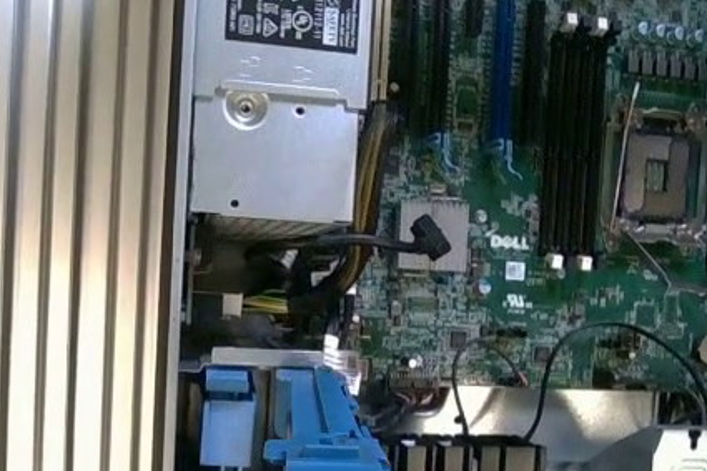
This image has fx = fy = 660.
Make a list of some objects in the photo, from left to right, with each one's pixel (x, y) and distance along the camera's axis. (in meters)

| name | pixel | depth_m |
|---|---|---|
| blue plastic bracket | [228, 420] | 0.261 |
| black cable connector | [430, 240] | 0.341 |

